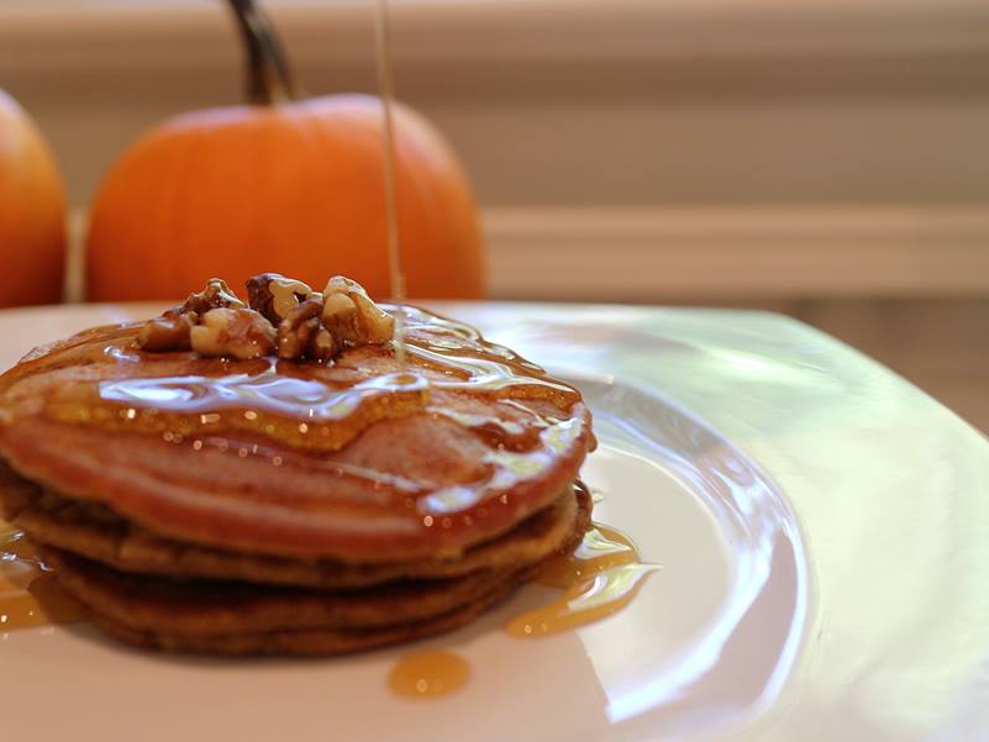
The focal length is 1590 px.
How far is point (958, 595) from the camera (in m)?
0.261
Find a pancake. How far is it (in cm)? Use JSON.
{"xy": [282, 472], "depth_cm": 26.0}
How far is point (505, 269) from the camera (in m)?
0.611
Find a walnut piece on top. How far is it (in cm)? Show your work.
Location: (185, 317)
Opposite edges: (140, 347), (229, 289)
Size in pixels = sqrt((229 - 140)**2 + (347 - 289)**2) = 106 px
Real size ~ 2.0 cm
Distance = focal length * real size / size in pixels = 1590 * 2.0 / 106 = 30.0 cm
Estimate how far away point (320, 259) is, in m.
0.466
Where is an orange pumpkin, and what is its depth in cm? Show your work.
Location: (280, 195)
Opposite edges: (95, 199), (469, 191)
Size in pixels = sqrt((469 - 95)**2 + (199 - 191)**2) = 374 px
Real size ~ 11.4 cm
Distance = focal length * real size / size in pixels = 1590 * 11.4 / 374 = 48.5 cm
